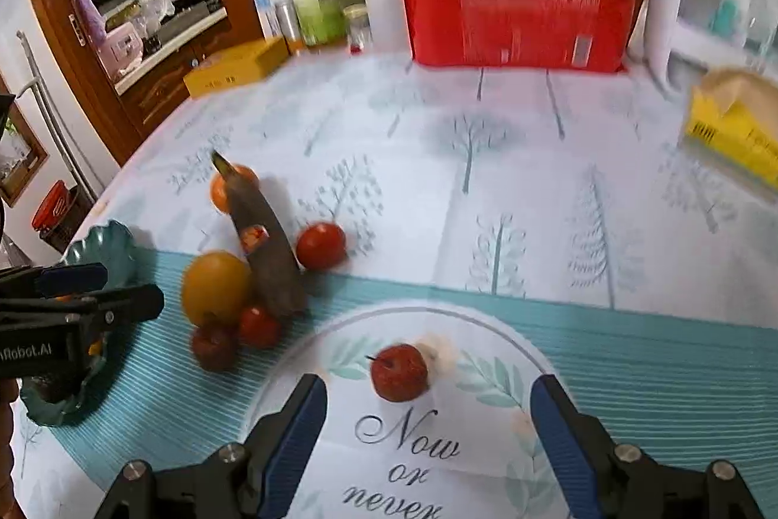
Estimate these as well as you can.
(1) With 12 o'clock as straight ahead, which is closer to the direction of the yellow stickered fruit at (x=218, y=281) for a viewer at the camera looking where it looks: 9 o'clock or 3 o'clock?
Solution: 9 o'clock
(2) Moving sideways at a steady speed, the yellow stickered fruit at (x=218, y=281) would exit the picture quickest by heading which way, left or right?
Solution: left
